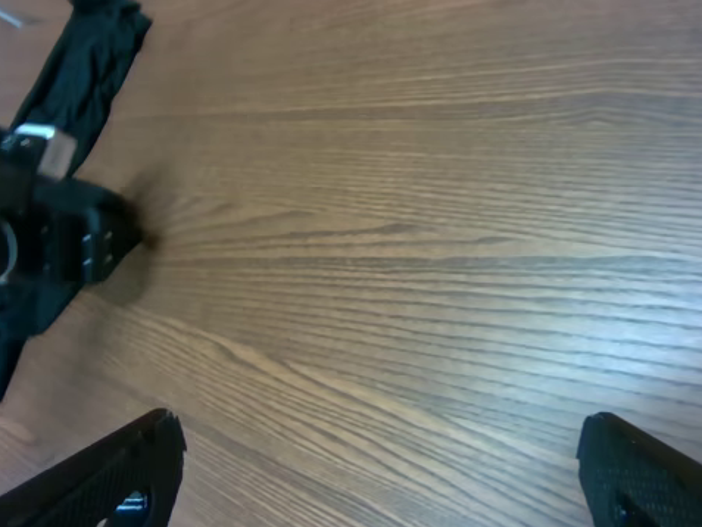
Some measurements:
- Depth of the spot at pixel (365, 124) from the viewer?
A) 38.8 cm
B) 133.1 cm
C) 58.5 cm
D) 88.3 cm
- A)
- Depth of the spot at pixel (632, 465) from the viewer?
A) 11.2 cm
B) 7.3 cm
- B)
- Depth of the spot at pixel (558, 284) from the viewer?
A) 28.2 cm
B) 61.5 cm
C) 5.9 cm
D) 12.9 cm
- A)
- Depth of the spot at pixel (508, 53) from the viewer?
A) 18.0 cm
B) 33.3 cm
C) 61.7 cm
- B)
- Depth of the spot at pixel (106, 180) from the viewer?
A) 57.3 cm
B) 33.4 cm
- A)
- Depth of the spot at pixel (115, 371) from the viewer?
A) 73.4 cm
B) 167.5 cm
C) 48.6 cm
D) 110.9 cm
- C)
